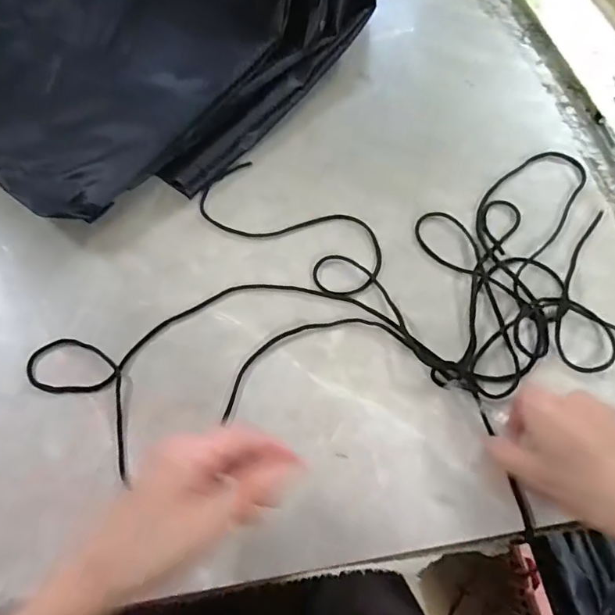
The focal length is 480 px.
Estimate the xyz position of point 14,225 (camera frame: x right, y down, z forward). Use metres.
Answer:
(-0.288, -0.081, 0.464)

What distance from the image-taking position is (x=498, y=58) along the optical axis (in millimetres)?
540

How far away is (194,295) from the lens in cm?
43.4

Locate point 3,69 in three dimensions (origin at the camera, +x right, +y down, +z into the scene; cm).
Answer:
(-33.7, -26.3, 51.3)

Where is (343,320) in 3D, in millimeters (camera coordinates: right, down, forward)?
(30, 10, 413)

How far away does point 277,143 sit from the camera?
49.9cm

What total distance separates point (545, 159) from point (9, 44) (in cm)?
59.3

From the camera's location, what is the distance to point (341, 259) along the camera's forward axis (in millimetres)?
439

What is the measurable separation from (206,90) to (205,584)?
0.440 m

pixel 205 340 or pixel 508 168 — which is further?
pixel 508 168

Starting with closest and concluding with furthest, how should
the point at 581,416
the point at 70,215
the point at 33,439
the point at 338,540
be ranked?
the point at 581,416 → the point at 338,540 → the point at 33,439 → the point at 70,215

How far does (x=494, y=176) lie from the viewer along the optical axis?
470 mm

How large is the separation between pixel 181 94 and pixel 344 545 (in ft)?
1.453

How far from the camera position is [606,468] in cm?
26.8

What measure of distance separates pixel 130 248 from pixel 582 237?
417 millimetres

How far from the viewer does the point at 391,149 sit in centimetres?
48.7

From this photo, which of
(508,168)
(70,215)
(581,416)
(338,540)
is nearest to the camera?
(581,416)

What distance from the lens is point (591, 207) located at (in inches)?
17.80

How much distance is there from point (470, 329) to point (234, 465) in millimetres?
228

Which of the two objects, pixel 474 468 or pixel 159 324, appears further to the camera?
pixel 159 324

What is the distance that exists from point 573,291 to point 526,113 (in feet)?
0.674

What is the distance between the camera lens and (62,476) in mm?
370

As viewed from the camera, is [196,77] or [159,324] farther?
[196,77]
